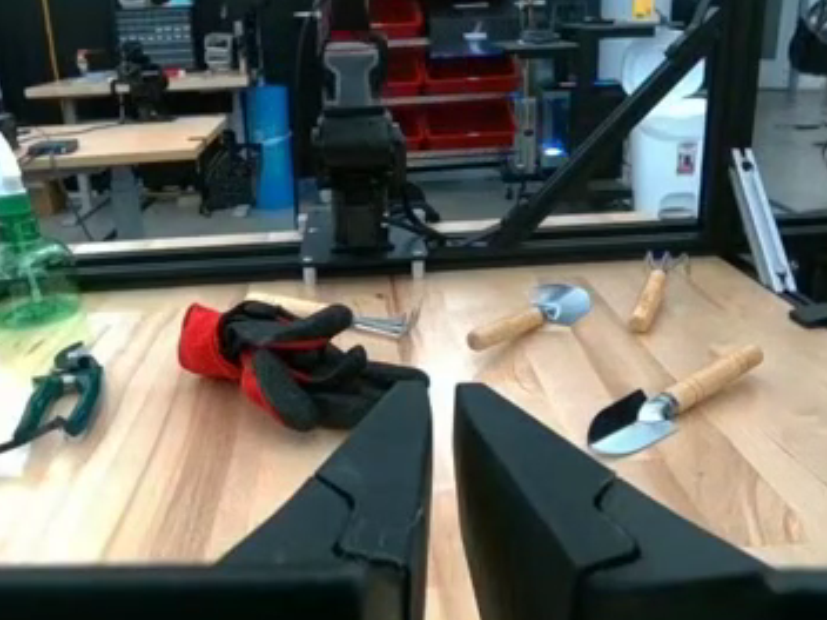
Q: For 'the gripper does not have the pale wooden handle near (715, 376) on its ___ side' to be inaccurate in the camera view, which word goes in the blank, left or right?
A: right
Q: If the wrist turned the camera away from the pale wooden handle near (715, 376), would it be turning right or left?
A: left
Q: If this image were split down the middle into two tiles, which tile would hold the trowel near (633, 426), right or left?
A: right
